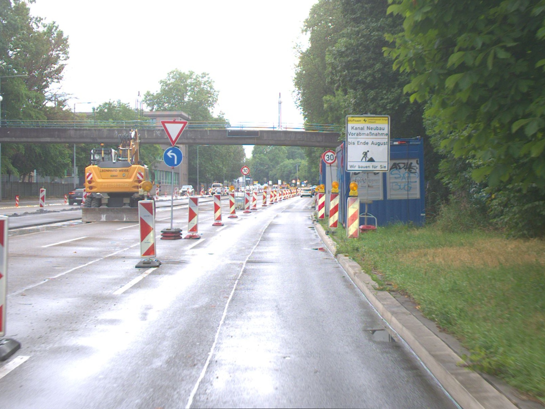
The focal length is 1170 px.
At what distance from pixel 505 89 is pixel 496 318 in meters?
2.40

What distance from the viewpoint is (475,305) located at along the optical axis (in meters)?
12.9

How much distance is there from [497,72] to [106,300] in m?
6.98

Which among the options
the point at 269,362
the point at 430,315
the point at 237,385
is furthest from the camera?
the point at 430,315

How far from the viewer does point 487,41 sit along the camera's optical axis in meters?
11.1

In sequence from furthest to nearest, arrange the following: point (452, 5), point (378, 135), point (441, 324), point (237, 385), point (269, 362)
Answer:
point (378, 135) > point (441, 324) > point (452, 5) > point (269, 362) > point (237, 385)

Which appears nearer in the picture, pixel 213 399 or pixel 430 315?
pixel 213 399

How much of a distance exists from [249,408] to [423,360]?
2.82 meters

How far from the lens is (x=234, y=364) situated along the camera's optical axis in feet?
33.9

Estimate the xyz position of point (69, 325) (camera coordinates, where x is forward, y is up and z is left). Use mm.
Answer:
(13058, -1347, 2273)

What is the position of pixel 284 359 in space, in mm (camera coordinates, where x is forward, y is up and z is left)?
(10578, -1397, -107)

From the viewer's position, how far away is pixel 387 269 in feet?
64.8

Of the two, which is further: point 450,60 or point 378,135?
point 378,135

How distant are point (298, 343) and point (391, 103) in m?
30.2

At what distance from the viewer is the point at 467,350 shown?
10.3 m

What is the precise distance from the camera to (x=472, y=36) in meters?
11.3

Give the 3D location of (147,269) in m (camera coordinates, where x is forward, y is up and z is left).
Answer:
(21.75, -1.20, 2.34)

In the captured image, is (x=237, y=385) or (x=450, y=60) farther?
(x=450, y=60)

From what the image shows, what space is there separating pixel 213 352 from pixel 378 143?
22754 mm

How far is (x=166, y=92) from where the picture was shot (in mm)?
34155

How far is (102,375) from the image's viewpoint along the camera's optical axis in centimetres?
972

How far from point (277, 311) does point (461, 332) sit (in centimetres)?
390

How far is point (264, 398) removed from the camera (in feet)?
28.3
